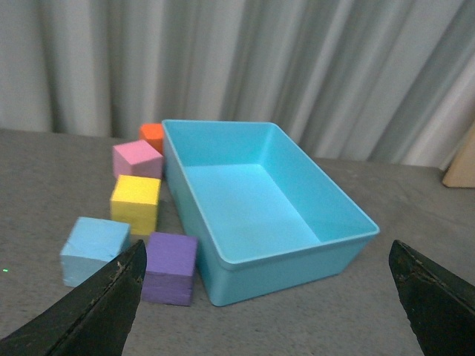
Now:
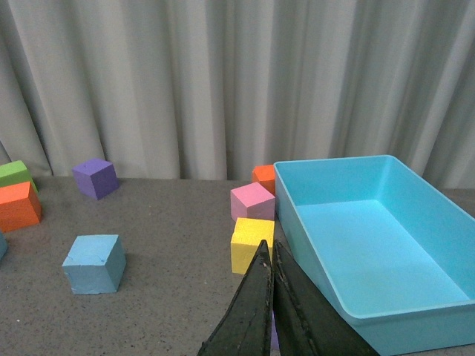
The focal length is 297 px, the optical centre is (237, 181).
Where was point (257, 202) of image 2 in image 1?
[142, 160]
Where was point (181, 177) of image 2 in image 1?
[53, 130]
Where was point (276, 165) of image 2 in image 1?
[164, 123]
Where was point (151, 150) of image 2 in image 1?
[11, 94]
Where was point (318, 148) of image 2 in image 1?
[210, 110]
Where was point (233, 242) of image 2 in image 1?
[114, 199]
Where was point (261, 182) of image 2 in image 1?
[148, 140]
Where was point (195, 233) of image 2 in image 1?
[70, 192]
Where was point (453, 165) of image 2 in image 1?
[322, 137]
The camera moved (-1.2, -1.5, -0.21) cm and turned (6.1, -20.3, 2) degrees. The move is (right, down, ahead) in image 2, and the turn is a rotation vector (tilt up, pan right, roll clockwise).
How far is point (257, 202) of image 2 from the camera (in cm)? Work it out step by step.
Same point in image 1: (142, 160)
Lens distortion: small
Without the rotation = (142, 160) rotated by (-6.1, 20.3, -2) degrees = (250, 194)
Parallax in y = 194 - 202 = -8 px, too small to triangulate
Depth by eye ≈ 50.5 cm
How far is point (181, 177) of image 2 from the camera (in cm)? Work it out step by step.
Same point in image 1: (53, 130)
Lens distortion: small
Without the rotation = (53, 130) rotated by (-6.1, 20.3, -2) degrees = (177, 171)
Parallax in y = 171 - 177 = -6 px, too small to triangulate
Depth by eye ≈ 73.8 cm
